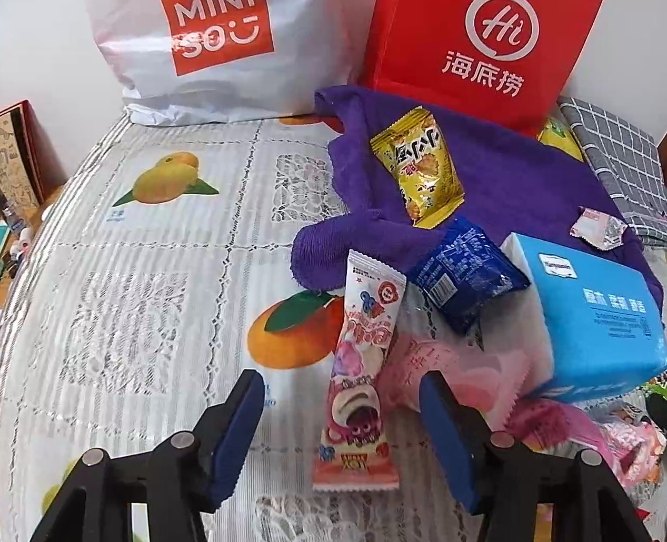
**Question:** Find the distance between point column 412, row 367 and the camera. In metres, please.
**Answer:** 0.146m.

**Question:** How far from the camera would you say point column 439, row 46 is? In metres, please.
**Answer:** 0.254m.

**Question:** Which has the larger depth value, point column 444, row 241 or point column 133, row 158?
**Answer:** Point column 133, row 158.

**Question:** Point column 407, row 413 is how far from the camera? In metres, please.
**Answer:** 0.151m.

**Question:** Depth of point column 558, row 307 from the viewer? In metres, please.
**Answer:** 0.133m.

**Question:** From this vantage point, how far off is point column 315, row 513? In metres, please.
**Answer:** 0.116m.

